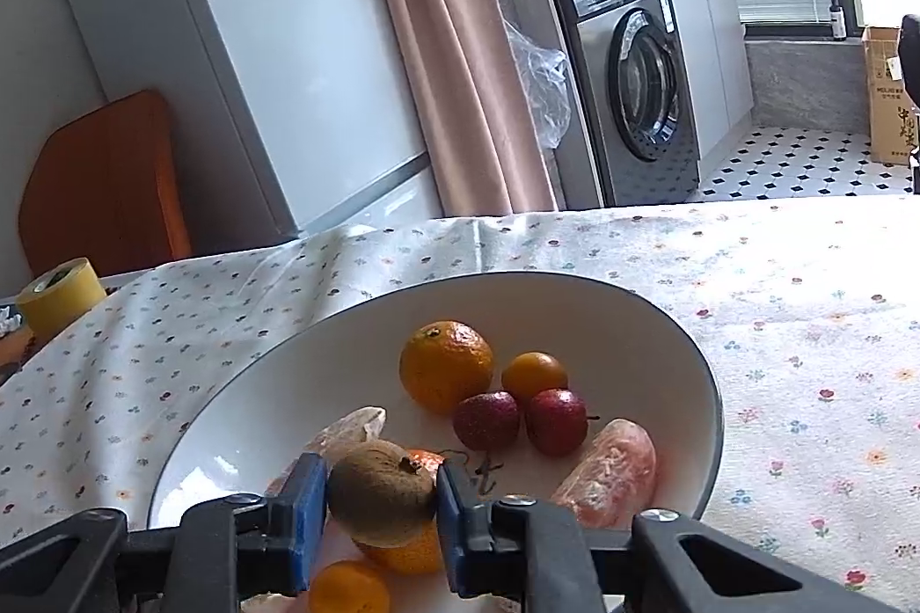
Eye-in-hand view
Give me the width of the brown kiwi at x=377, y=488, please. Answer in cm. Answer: Approximately 2.1 cm.
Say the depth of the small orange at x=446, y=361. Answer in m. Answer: Approximately 0.262 m.
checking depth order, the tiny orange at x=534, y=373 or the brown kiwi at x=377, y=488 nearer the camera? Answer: The brown kiwi.
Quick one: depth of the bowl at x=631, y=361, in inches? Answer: Approximately 9.2 in.
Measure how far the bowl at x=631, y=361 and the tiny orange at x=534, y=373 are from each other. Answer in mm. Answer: Approximately 38 mm.
